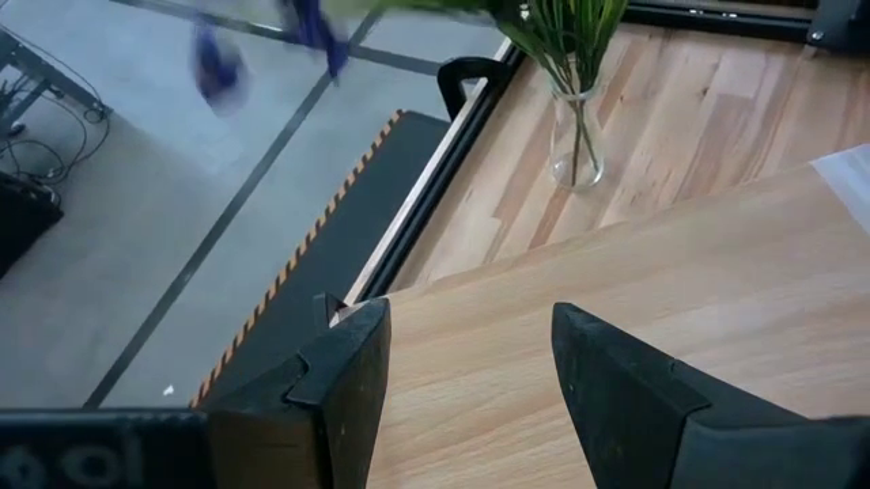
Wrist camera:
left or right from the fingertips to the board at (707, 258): Right.
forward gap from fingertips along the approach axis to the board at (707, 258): 17.6 centimetres.
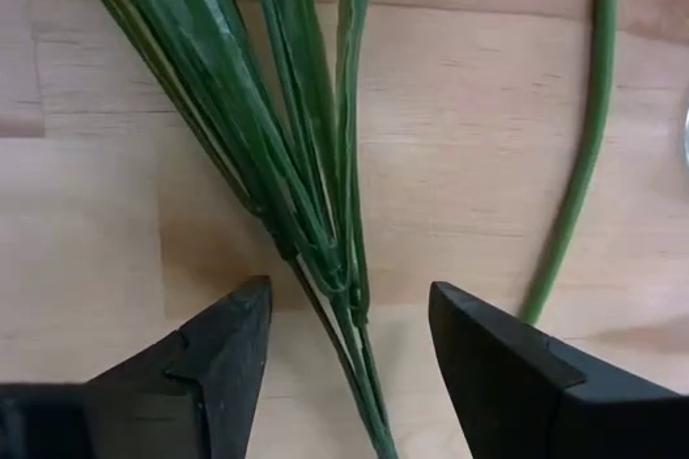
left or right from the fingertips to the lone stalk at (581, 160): Right.
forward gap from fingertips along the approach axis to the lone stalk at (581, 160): 2.1 centimetres.
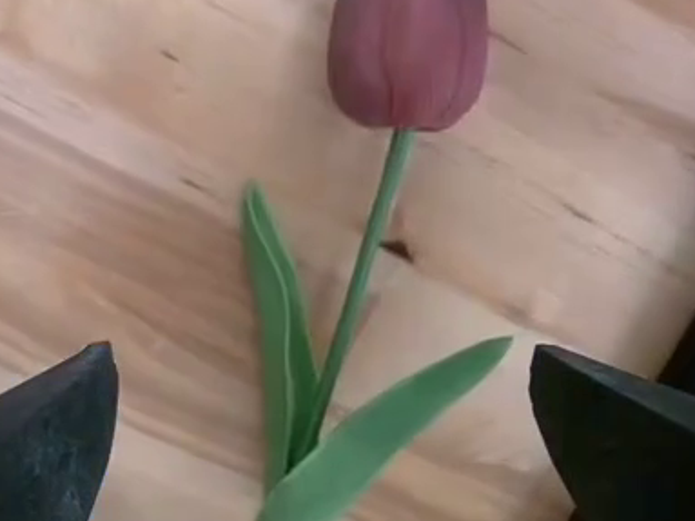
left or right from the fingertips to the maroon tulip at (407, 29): Right.
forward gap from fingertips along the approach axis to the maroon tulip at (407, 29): 3.8 centimetres.
